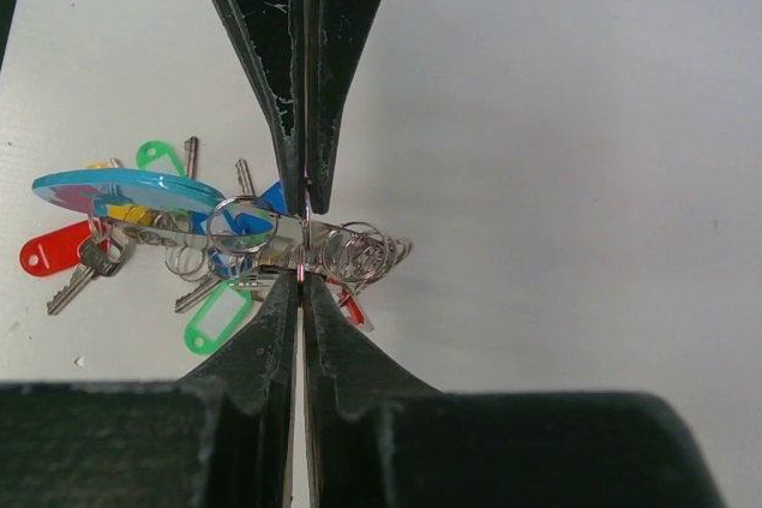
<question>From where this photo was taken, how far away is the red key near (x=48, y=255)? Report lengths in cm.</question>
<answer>It's roughly 28.6cm from the lens.</answer>
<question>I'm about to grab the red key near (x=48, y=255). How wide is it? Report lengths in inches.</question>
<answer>Probably around 0.9in.</answer>
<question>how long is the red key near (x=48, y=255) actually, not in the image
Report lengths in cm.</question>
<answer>My estimate is 3.4cm.</answer>
